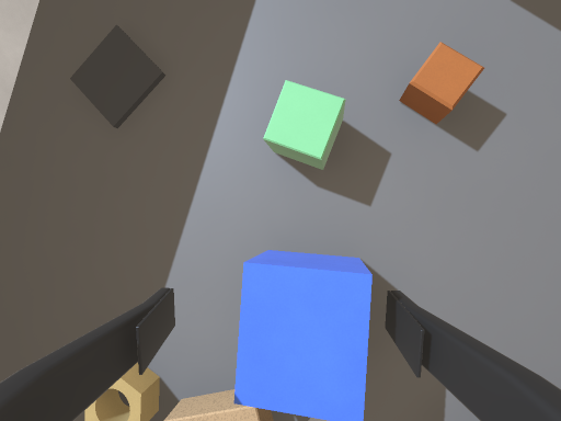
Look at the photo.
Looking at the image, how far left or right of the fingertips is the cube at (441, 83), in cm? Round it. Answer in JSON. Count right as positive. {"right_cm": 8}
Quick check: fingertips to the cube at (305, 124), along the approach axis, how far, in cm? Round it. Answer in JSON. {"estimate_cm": 2}
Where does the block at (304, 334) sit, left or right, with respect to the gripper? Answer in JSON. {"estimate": "right"}
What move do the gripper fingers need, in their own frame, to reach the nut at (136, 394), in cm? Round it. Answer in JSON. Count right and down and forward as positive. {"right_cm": -9, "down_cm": 7, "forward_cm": 2}
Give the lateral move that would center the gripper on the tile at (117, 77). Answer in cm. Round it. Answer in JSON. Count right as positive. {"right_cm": -11}
